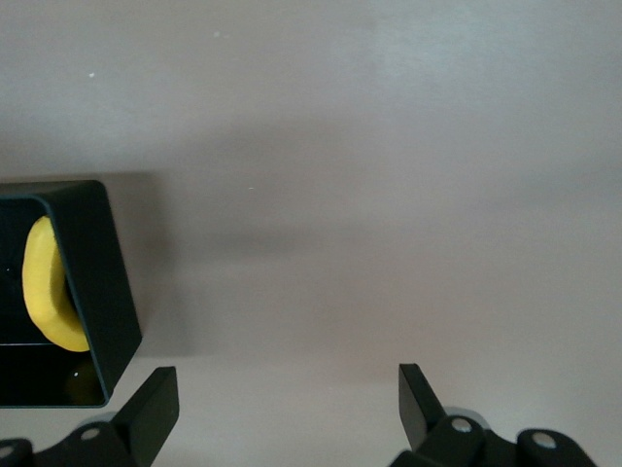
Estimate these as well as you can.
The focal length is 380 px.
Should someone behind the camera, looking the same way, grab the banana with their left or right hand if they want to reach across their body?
right

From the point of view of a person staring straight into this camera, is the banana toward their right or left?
right

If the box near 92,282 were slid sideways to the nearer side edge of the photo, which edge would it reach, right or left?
left

